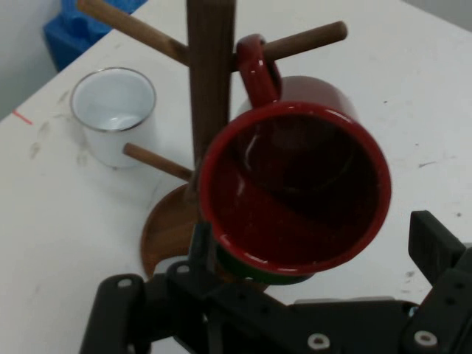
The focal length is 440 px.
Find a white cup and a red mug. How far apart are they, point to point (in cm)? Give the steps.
White cup: pixel (113, 99), depth ≈ 48.9 cm
Red mug: pixel (296, 186), depth ≈ 30.3 cm
Difference across the image ≈ 19.6 cm
Depth difference = 48.9 - 30.3 = 18.6 cm
Distance = √(difference across the image² + depth difference²) = √(19.6² + 18.6²) = 27.0 cm
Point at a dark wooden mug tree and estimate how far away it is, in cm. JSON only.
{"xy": [209, 55], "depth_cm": 21.9}
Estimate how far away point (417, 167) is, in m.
0.525
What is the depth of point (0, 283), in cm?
43.1
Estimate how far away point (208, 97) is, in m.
0.240
